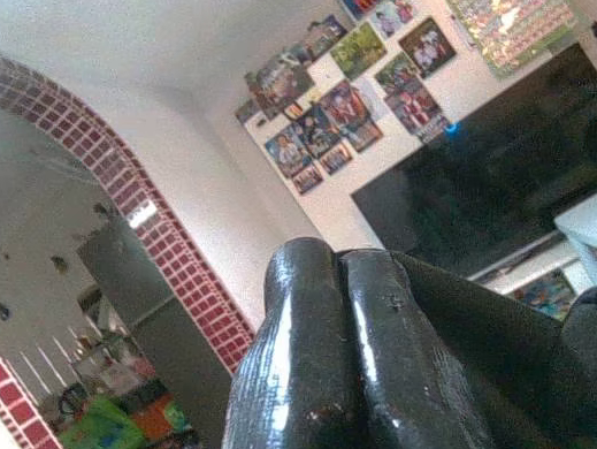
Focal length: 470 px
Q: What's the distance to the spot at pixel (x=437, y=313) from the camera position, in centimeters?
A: 11.0 centimeters.
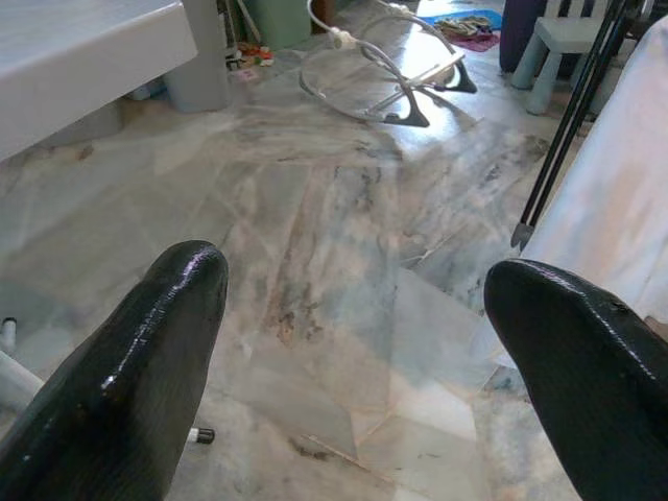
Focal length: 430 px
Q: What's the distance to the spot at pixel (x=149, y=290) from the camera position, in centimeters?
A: 7.5 centimeters.
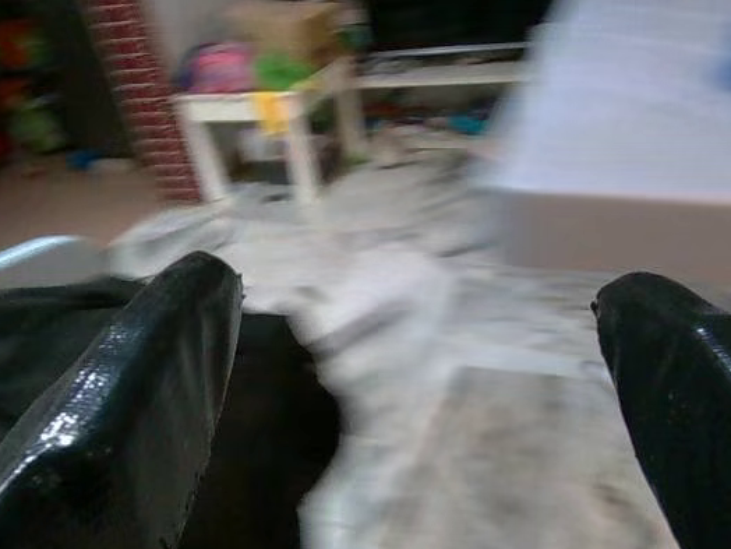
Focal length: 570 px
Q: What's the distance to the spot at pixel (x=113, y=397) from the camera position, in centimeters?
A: 6.1 centimeters.
